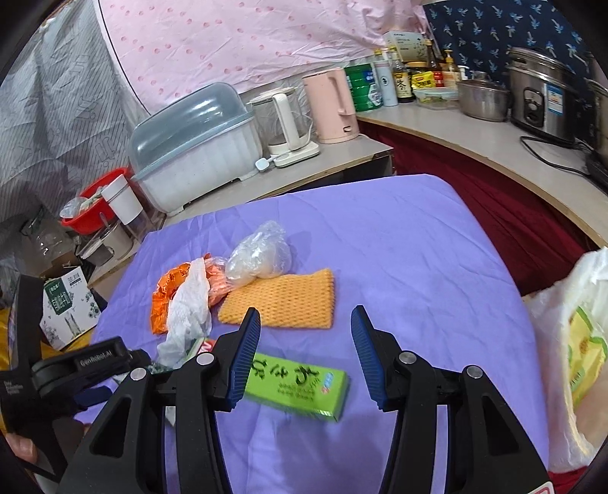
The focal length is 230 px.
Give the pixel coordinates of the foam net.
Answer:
(285, 301)

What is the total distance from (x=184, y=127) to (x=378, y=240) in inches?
23.49

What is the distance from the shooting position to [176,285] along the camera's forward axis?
0.290m

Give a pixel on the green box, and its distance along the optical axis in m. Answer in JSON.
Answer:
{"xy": [299, 383], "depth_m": 0.165}

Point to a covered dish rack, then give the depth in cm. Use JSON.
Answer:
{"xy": [190, 143], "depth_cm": 50.9}

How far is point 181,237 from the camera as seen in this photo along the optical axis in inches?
17.22

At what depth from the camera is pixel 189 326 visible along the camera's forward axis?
242 mm

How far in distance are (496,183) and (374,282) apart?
387mm

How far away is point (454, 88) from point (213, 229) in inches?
35.57

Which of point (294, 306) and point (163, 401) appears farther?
point (294, 306)

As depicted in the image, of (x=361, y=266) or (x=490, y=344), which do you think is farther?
(x=361, y=266)

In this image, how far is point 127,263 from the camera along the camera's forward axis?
55.9 centimetres

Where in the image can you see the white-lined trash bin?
[570, 341]

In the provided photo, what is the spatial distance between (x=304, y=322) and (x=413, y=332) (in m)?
0.107

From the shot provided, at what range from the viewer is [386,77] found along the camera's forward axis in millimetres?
644

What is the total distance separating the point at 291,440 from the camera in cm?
15.2

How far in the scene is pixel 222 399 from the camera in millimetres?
62

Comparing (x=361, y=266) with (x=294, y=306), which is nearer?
(x=294, y=306)

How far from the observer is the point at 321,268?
286mm

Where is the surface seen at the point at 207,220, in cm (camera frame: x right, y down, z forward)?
(-20.0, -7.0, 44.6)

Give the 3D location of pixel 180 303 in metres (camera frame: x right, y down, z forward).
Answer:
(-0.155, 0.060, 0.258)

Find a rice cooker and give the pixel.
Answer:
(539, 94)
